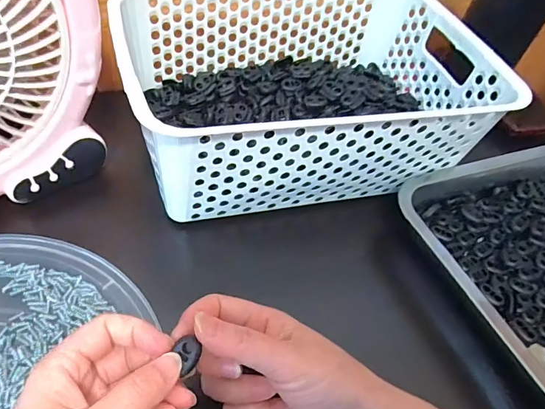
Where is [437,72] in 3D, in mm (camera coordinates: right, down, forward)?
(164, -133, 470)

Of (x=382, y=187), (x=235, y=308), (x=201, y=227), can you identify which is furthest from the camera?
(x=201, y=227)

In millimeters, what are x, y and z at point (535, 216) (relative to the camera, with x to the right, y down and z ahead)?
(248, 13, 448)

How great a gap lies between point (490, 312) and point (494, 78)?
20.9 cm

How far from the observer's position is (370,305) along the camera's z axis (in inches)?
16.93

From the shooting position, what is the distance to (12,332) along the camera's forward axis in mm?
271

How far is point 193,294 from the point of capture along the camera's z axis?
1.597 ft

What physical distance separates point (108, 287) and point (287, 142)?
0.552 feet

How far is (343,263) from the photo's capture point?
446 millimetres

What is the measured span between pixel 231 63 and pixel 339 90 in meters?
0.134

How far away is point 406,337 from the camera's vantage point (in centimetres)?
40.4

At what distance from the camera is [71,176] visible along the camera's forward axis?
14.24 inches

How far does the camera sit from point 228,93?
44.8 centimetres

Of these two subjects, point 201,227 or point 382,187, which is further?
point 201,227

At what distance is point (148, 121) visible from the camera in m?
0.277

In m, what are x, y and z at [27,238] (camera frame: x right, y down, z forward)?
(-0.193, 0.027, 0.316)

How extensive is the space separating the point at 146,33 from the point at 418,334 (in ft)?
1.270

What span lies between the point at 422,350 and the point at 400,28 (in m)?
0.343

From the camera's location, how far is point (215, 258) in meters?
0.486

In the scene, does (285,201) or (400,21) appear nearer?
(285,201)

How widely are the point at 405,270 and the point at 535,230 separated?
0.437 ft

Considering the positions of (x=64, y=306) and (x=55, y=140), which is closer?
(x=64, y=306)

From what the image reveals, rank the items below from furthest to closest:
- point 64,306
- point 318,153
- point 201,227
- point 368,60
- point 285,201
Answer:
point 368,60
point 201,227
point 285,201
point 318,153
point 64,306
